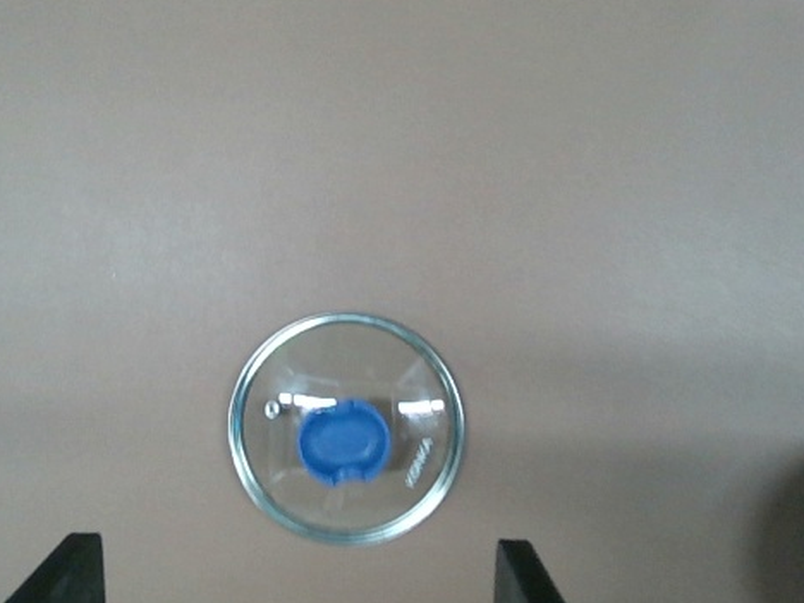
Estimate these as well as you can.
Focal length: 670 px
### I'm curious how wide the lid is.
Best guess: 17.2 centimeters.

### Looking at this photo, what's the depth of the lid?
Maybe 44.4 centimeters.

